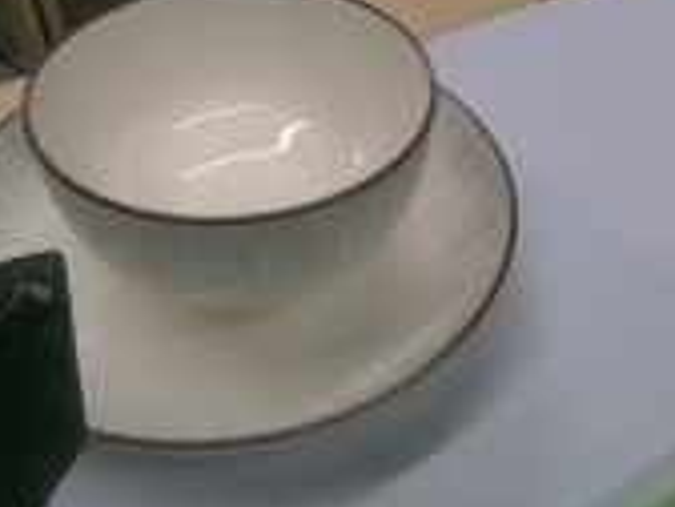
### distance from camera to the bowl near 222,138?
30.0 centimetres

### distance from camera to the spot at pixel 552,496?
23.6 centimetres

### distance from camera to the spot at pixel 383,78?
26.7 centimetres

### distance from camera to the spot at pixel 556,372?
26.4 centimetres

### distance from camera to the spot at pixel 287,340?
26.8 centimetres

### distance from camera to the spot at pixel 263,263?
22.2 centimetres

